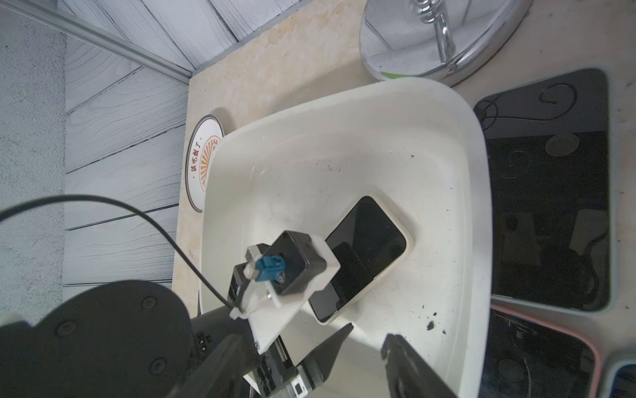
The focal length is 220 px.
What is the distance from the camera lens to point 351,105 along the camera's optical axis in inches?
7.37

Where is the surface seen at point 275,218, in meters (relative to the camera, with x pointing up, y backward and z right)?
(-0.014, -0.356, -0.063)

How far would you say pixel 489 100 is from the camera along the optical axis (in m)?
0.175

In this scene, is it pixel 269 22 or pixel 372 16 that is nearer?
pixel 372 16

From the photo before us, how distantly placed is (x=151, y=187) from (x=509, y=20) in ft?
2.506

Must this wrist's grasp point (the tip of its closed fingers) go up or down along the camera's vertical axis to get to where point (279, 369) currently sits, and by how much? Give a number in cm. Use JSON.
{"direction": "down", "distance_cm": 6.3}

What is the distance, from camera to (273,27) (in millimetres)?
380

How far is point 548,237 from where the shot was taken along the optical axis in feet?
0.492

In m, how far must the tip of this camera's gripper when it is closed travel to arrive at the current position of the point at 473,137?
0.125

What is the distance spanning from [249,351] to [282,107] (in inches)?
12.41

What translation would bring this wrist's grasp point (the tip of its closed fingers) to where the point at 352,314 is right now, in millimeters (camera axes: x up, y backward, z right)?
(-62, -161, 43)

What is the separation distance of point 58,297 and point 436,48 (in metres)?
0.865

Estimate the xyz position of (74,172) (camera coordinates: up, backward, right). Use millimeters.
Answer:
(82, -526, -568)

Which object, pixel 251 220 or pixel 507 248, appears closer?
pixel 507 248

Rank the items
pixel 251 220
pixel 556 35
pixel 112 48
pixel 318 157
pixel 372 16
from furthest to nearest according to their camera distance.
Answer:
1. pixel 112 48
2. pixel 251 220
3. pixel 318 157
4. pixel 372 16
5. pixel 556 35

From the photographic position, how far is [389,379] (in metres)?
0.086

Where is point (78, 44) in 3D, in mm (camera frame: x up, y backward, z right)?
(347, -505, -534)

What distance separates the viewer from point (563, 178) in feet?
0.482

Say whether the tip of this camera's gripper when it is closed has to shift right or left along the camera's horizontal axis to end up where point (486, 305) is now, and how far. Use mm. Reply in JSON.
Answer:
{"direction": "right", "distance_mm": 89}

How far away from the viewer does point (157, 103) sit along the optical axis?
0.606 meters

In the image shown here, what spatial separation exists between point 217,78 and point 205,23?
9.2 cm

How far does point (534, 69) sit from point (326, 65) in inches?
8.52

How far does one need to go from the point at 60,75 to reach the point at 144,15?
240mm

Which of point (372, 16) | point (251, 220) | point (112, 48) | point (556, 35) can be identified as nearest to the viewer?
point (556, 35)

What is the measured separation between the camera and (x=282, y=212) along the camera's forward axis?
348 mm

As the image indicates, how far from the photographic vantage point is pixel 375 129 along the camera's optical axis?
0.713ft

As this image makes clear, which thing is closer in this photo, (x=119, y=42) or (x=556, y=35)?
(x=556, y=35)
